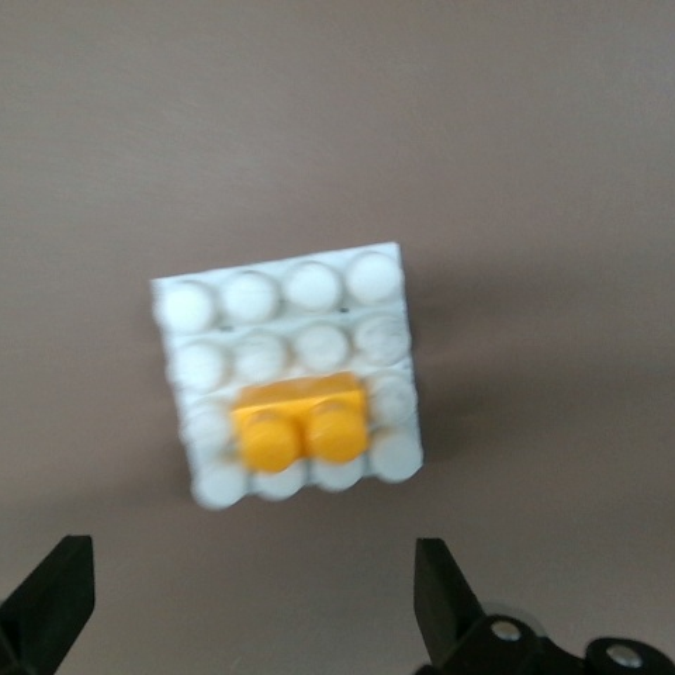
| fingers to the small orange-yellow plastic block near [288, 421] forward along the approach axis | 91 millimeters |
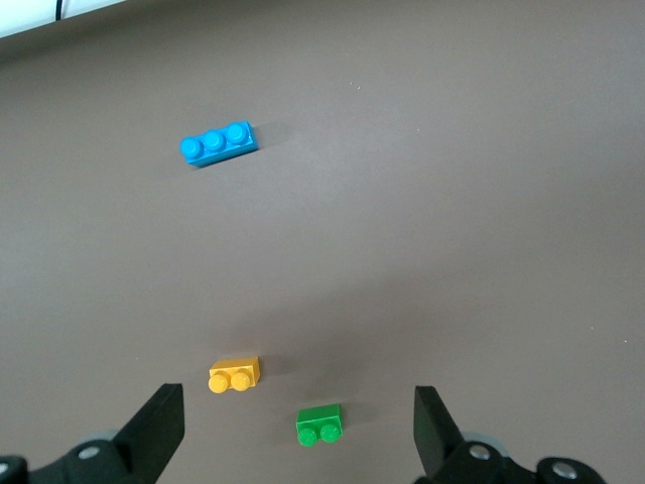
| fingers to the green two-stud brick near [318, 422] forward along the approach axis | 365 millimeters |
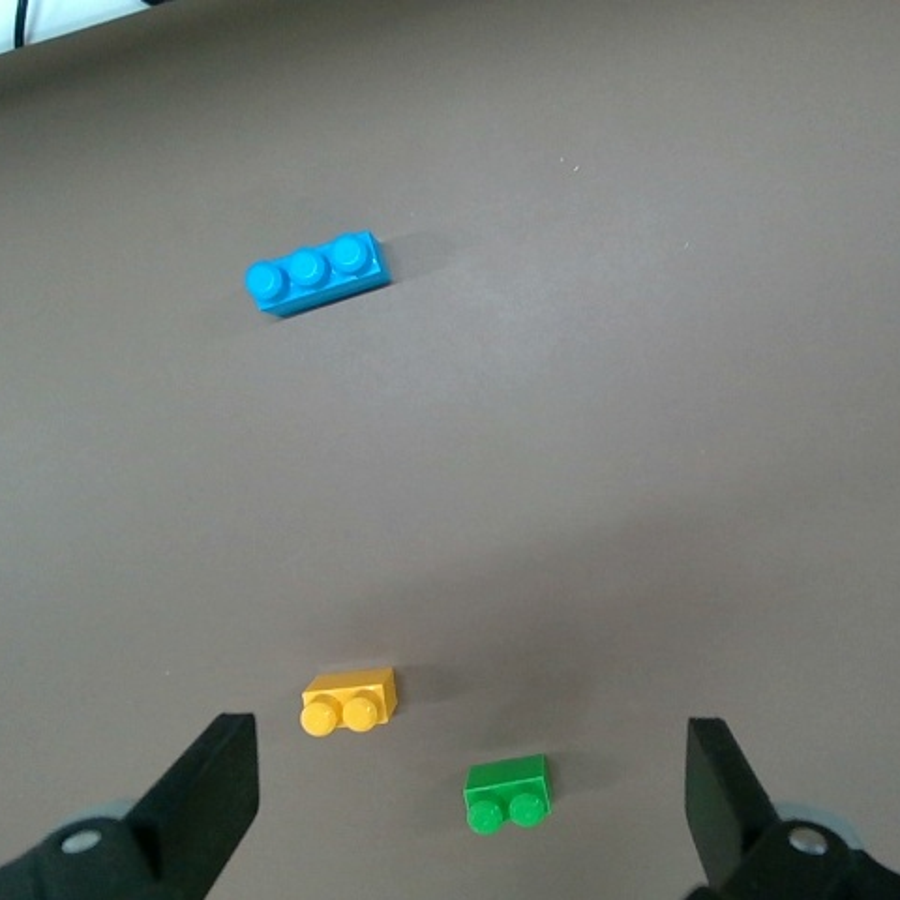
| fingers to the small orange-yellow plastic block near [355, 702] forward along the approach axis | 355 millimeters |
